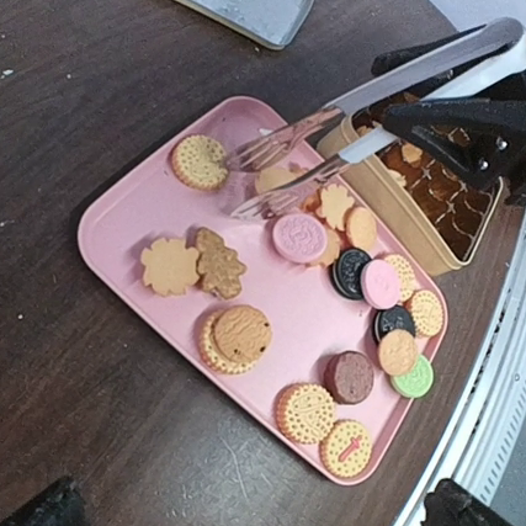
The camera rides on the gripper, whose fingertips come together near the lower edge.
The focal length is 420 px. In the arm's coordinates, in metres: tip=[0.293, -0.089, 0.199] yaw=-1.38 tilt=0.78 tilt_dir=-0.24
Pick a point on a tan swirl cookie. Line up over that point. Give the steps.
Tan swirl cookie: pixel (169, 261)
Going straight down, the gripper lands at: (148, 439)
Offset right in the image: about 0.006 m
Offset up in the image: about 0.122 m
Image right, in the arm's axes = (cos(yaw), sin(yaw)) = (cos(-1.38), sin(-1.38)) = (0.190, -0.982)
Image up, in the arm's axes = (-sin(yaw), cos(yaw)) = (0.982, 0.190)
Move = offset right * image right + offset up * image up = 0.006 * (0.190, -0.982) + 0.122 * (0.982, 0.190) = (0.121, 0.017) m
New position = tip + move = (0.293, -0.089) + (0.121, 0.017) = (0.414, -0.072) m
Distance to move = sqrt(0.121^2 + 0.017^2) = 0.122 m
Already lined up (within 0.02 m)? 0.122 >= 0.02, so no
